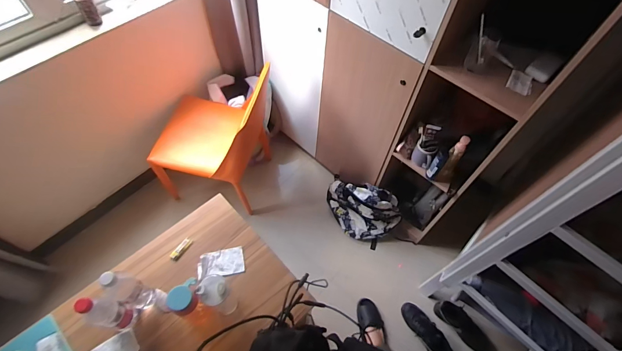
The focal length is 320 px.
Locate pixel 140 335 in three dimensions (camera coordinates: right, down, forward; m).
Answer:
(-0.469, 0.440, 0.891)

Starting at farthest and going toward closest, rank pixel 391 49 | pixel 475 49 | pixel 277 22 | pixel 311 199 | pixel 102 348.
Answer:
1. pixel 311 199
2. pixel 277 22
3. pixel 391 49
4. pixel 475 49
5. pixel 102 348

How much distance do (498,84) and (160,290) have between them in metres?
1.22

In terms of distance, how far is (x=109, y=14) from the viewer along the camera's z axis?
1368 mm

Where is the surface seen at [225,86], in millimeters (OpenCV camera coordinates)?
(-485, -501, 1834)

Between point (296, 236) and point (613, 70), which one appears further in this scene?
point (296, 236)

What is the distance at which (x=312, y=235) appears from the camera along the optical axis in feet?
6.23

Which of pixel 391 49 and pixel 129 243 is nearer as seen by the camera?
pixel 391 49

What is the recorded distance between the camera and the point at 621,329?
117.1 centimetres

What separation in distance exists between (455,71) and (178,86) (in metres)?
1.66

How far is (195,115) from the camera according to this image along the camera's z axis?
1.74 m

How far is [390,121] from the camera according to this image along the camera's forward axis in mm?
1389

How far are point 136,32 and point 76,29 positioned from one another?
0.26 m

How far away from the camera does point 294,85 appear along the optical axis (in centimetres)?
189.2

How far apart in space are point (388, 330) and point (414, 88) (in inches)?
48.88

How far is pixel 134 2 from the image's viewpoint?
142.2 cm

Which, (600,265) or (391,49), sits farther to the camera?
(391,49)

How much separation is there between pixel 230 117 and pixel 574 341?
5.850 ft

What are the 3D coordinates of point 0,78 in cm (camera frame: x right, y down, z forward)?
(-119.9, -37.5, 124.9)

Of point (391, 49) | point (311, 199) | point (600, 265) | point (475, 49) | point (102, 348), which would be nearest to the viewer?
point (600, 265)

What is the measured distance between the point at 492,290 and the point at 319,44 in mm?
1305

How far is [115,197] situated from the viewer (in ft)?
6.44

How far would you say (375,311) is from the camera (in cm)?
163.8
